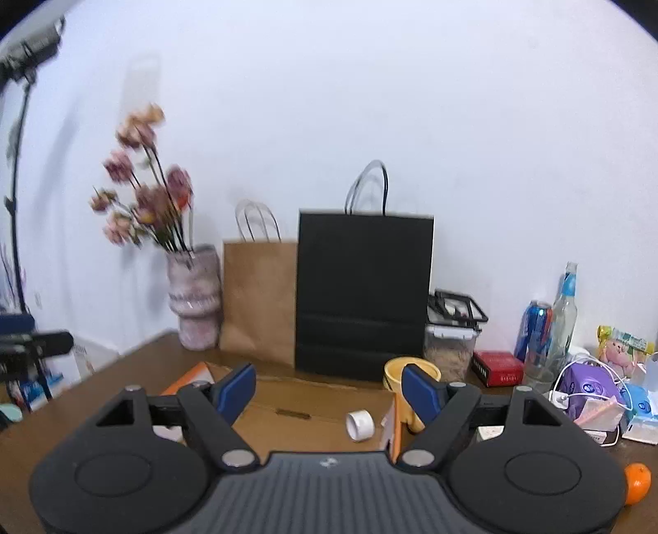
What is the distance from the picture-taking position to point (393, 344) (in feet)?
1.880

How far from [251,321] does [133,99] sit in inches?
33.09

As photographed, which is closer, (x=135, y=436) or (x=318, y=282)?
(x=135, y=436)

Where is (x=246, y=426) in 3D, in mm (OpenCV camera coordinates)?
(-133, 208, 443)

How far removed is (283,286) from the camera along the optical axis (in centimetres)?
64.5

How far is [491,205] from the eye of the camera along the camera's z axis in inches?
22.33

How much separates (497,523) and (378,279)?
0.527m

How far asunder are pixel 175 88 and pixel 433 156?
2.423 ft

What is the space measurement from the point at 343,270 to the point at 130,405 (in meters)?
0.507

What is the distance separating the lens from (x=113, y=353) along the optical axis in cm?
96.1

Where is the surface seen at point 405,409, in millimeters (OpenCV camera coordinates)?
(118, 179, 448)

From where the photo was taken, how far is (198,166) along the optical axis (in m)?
0.695

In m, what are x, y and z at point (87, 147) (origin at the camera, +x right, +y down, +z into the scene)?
(-0.915, -0.559, 0.774)

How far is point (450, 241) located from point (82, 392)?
841mm

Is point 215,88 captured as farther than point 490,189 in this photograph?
Yes

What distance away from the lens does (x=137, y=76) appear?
66.2 cm

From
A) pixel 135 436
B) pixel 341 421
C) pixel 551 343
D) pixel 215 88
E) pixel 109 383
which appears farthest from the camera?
pixel 215 88

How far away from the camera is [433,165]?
0.576 m

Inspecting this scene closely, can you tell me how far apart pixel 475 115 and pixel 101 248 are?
119.5 centimetres

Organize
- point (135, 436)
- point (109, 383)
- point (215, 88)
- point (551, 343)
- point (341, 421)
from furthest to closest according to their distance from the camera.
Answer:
point (215, 88) > point (551, 343) > point (109, 383) > point (341, 421) > point (135, 436)

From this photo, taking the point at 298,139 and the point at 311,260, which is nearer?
the point at 311,260

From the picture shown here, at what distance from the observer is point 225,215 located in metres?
0.712

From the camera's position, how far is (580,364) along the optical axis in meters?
0.429
